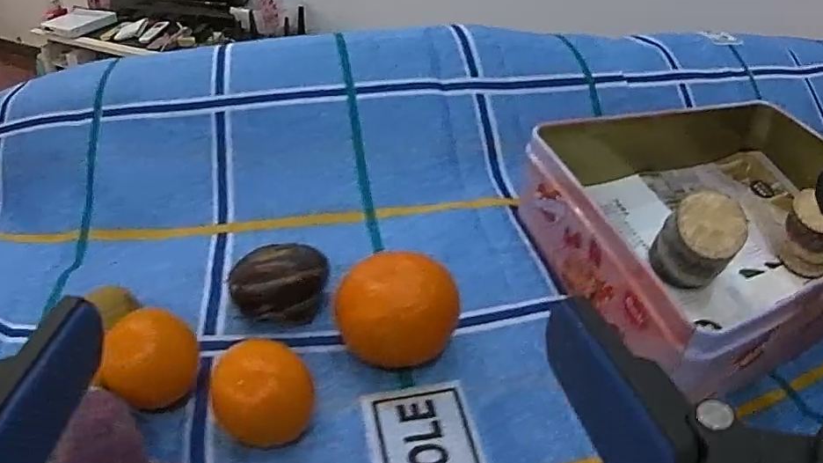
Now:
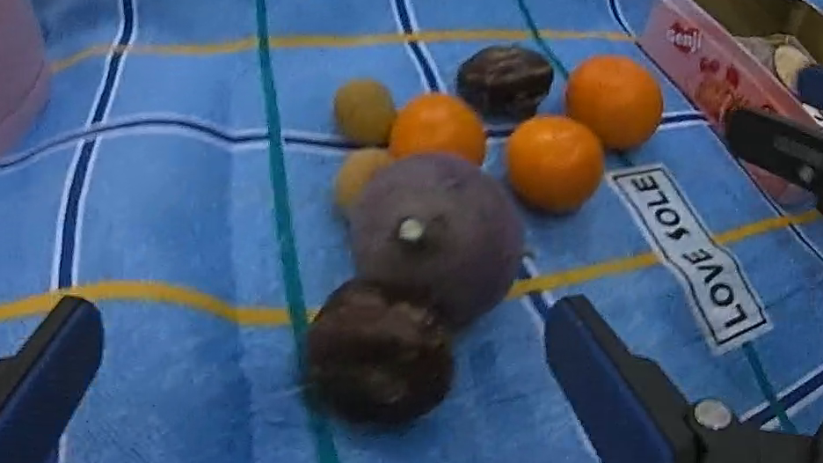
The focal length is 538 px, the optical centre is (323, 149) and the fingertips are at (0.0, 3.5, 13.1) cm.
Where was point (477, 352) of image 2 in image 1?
out of view
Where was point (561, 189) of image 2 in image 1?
[245, 425]
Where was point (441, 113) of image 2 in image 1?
[145, 329]
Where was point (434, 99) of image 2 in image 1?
[143, 316]
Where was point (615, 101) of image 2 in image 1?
[376, 312]
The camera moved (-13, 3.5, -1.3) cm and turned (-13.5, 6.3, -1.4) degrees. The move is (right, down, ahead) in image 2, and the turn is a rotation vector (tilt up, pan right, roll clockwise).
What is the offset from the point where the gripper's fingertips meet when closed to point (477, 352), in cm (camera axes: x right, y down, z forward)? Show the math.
In image 1: out of view, so can't triangulate
Depth ≈ 15.0 cm
Right of the camera ≈ 4.7 cm
Down from the camera ≈ 6.2 cm
Offset = (right, down, depth) − fingertips = (4.7, 6.2, 15.0) − (0.0, 3.5, 13.1) = (4.7, 2.7, 1.9) cm
Between the fingers? no
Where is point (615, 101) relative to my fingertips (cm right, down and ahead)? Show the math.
In image 1: (376, 312)
Lens distortion: too large to triangulate
Depth ≈ 20.6 cm
Right of the camera ≈ 12.6 cm
Down from the camera ≈ -2.0 cm
Offset = (right, down, depth) − fingertips = (12.6, -2.0, 20.6) − (0.0, 3.5, 13.1) = (12.6, -5.5, 7.5) cm
Between the fingers? no
